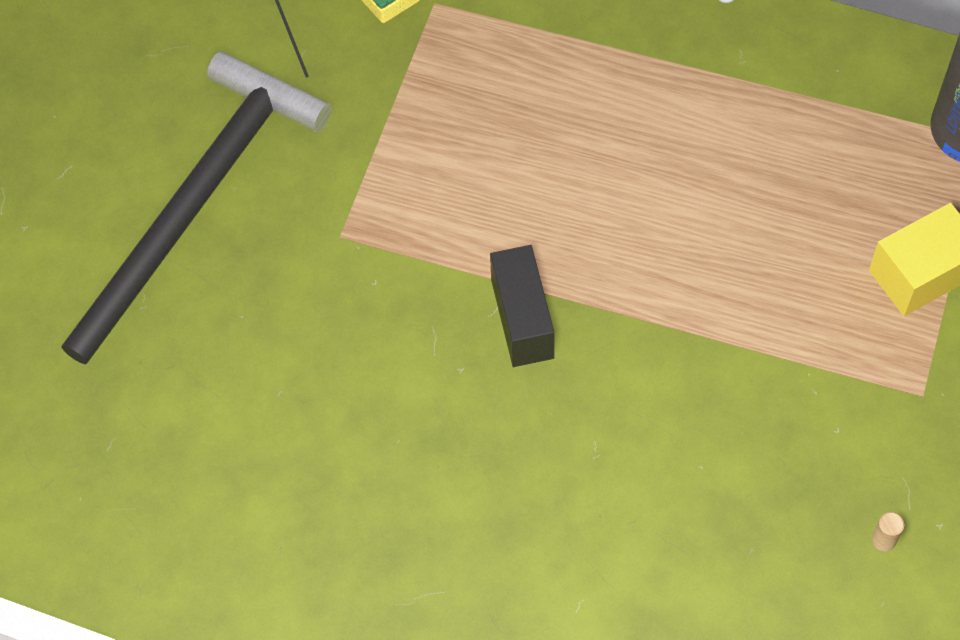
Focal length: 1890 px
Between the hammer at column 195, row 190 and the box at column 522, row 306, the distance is 30 centimetres.
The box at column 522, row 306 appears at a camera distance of 148 centimetres.
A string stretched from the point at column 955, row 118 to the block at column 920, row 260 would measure 13 centimetres.
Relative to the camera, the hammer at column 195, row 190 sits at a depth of 157 centimetres.
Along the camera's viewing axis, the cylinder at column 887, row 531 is 141 centimetres out.
